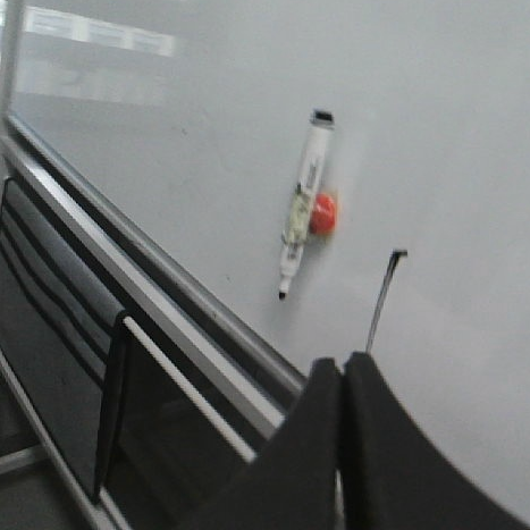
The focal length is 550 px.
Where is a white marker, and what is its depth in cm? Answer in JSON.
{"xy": [314, 152], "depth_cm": 36.3}
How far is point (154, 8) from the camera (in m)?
0.514
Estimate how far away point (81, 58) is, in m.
0.627
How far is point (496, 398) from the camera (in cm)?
30.4
